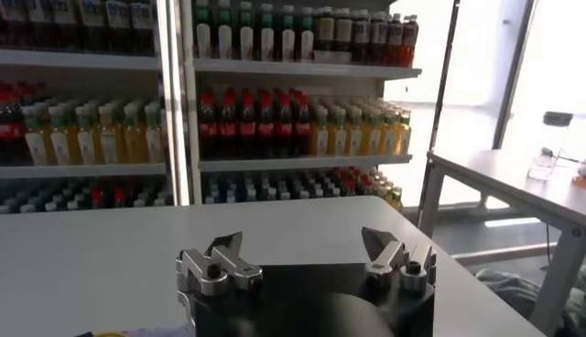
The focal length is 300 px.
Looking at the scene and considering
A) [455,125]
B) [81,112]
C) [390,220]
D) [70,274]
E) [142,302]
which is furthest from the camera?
[455,125]

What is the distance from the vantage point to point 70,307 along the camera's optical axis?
1.161 feet

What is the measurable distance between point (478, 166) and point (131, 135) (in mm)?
1166

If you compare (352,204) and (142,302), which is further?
(352,204)

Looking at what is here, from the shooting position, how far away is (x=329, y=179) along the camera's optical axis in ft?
4.495

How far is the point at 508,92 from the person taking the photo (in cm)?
198.1

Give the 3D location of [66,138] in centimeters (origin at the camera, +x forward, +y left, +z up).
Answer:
(100.0, 76.6, 11.1)

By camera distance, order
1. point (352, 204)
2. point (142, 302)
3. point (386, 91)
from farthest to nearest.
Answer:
point (386, 91)
point (352, 204)
point (142, 302)

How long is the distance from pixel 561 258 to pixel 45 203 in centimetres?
159.6

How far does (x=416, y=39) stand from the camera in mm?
1194

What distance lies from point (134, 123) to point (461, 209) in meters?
2.239

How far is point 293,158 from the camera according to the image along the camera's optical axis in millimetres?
1169

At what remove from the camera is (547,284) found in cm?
73.0

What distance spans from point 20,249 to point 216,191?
76.1 centimetres

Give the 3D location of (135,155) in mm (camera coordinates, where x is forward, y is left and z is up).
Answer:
(1071, 570, 60)

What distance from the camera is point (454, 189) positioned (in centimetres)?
225.9

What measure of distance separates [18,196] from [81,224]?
0.874m

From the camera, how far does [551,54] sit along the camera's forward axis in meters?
2.014

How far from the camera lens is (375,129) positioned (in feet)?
4.013

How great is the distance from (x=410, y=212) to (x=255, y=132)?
132.6cm

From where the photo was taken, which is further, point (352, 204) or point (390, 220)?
point (352, 204)

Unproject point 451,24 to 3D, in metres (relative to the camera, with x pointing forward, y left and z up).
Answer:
(1.070, -0.552, 0.525)
